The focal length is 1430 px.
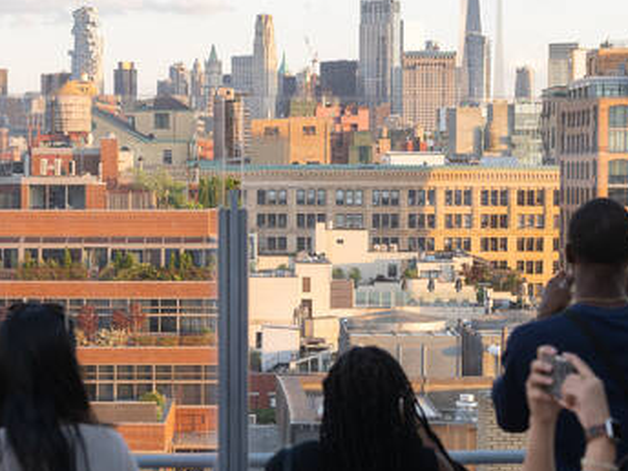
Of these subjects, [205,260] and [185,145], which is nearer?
[205,260]

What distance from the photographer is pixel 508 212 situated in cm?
7680

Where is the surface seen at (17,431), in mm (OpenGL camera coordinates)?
(-625, -413, -2983)

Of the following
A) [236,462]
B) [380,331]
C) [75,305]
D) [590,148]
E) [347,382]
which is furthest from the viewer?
[590,148]

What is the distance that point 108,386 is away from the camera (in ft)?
14.9

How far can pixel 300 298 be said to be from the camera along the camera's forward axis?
628 cm

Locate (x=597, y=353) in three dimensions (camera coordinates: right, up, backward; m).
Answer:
(0.64, -0.27, -3.25)

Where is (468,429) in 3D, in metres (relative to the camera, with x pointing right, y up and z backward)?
(0.53, -0.66, -4.87)

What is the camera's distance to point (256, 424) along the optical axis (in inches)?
166

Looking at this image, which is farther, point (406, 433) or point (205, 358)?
point (205, 358)

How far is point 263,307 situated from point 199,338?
0.57m

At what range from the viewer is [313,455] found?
3067 mm

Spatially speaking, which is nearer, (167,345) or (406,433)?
(406,433)

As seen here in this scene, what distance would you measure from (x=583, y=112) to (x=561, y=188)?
7.23 meters

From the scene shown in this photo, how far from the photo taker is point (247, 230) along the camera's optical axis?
13.4 ft

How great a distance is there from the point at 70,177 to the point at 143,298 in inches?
88.6

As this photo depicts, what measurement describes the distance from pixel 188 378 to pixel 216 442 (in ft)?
1.08

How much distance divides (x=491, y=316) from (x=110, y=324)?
7.69 metres

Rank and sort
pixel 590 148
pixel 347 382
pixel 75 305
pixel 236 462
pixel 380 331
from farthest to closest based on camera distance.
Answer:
pixel 590 148, pixel 380 331, pixel 75 305, pixel 236 462, pixel 347 382

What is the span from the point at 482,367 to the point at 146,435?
176 cm

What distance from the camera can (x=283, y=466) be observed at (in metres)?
3.08

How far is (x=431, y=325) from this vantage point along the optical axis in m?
8.66

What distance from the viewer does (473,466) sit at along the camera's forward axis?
14.9 feet
